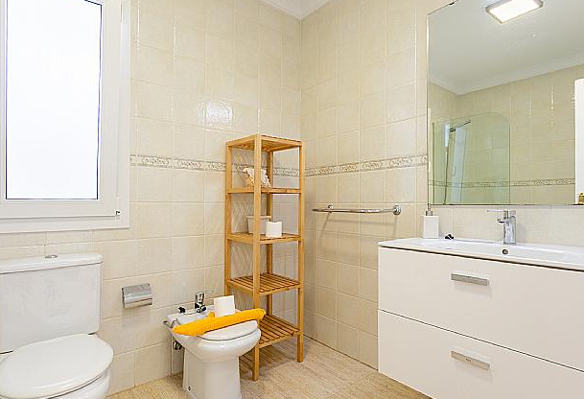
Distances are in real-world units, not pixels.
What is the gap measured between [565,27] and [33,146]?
2485mm

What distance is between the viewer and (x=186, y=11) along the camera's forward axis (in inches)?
85.5

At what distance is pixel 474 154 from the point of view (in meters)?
1.74

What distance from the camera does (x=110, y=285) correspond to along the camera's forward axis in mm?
1886

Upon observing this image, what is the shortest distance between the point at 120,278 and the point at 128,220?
1.06 ft

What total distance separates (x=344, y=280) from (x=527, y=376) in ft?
4.36

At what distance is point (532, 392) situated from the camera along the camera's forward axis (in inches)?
42.7

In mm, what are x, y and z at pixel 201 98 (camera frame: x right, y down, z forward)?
(-575, -646, 2236)

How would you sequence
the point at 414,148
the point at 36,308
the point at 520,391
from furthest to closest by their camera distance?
the point at 414,148 > the point at 36,308 > the point at 520,391

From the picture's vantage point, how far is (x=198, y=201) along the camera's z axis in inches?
86.8

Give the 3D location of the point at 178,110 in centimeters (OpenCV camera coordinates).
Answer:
(-69, -54, 214)

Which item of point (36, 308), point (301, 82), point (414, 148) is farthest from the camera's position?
point (301, 82)

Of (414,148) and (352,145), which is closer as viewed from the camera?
(414,148)

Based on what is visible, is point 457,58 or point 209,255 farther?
point 209,255

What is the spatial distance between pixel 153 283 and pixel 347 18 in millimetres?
2122

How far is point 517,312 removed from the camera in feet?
3.68

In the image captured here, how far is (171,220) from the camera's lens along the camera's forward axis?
210 cm

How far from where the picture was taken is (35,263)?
1.57 meters

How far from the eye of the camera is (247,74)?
2458 mm

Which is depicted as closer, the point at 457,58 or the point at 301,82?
the point at 457,58

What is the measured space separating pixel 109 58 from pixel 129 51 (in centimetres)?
12

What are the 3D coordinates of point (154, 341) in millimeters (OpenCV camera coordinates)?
(-803, 836, 2034)

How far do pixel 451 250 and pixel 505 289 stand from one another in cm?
22
